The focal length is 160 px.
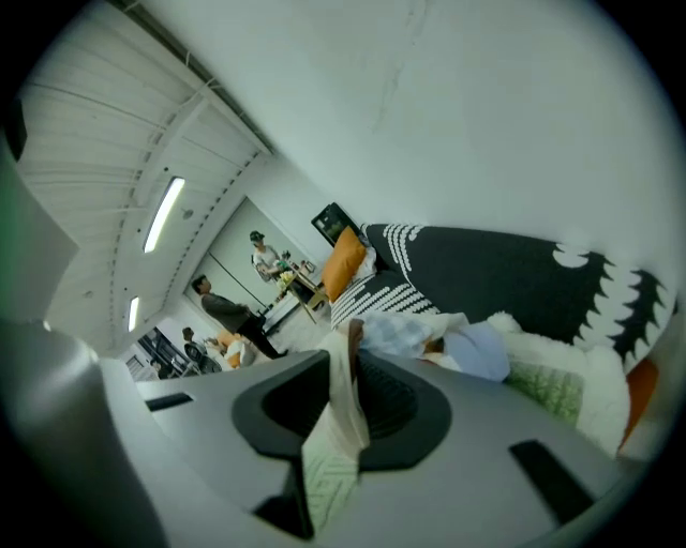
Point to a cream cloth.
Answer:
[334, 423]

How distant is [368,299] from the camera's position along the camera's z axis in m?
0.818

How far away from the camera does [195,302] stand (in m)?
2.865

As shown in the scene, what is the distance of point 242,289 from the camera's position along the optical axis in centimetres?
301.0

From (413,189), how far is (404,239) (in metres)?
0.154

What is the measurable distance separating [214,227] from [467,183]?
3576 millimetres

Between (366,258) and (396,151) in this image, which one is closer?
(396,151)

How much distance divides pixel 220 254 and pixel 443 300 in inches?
145.84

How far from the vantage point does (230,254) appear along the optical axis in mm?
2807

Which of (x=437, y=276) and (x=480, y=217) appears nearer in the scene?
(x=480, y=217)

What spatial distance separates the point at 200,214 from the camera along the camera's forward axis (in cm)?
216.0

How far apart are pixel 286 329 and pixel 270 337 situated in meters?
0.627

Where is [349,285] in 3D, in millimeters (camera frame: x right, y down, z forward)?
(42, 101, 1110)

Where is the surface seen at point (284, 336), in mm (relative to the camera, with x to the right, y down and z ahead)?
(-946, 1053, 2360)

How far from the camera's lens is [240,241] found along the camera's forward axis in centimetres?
274.7

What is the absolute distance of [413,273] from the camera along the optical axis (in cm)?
50.0

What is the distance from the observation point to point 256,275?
2.973 meters
